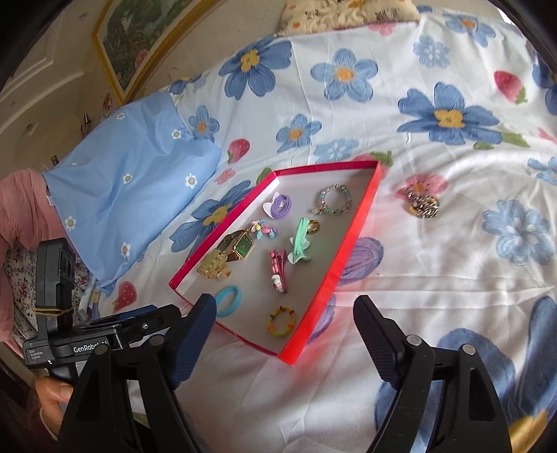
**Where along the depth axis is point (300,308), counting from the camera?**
18.7 cm

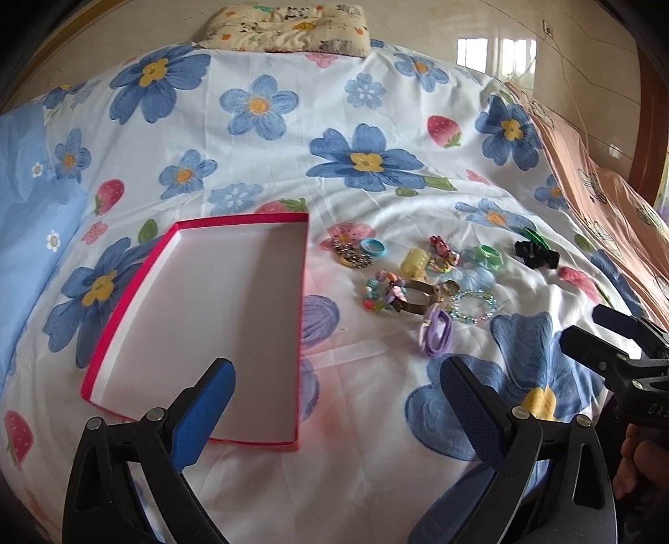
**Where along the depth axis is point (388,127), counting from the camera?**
57.8 cm

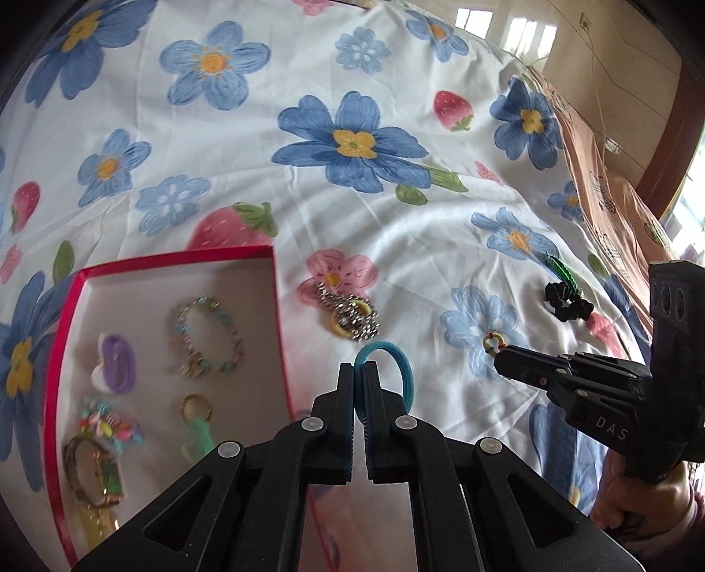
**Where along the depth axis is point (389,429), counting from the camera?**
7.7 cm

